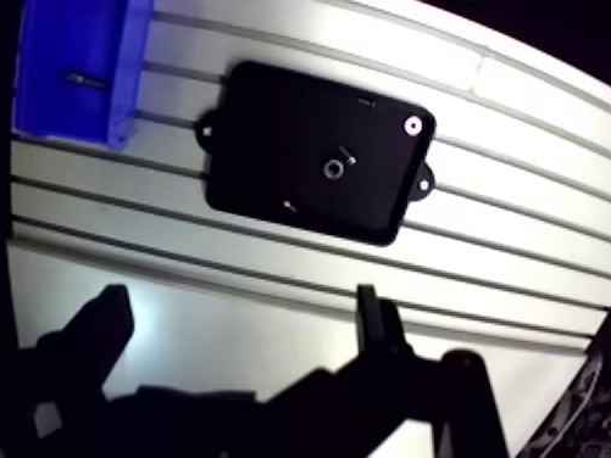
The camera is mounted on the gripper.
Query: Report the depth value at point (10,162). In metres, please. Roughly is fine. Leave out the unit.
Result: 0.45
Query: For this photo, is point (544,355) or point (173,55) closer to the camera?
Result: point (173,55)
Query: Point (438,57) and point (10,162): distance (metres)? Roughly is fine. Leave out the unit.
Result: 0.47
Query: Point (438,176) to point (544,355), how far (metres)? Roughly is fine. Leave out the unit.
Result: 0.31
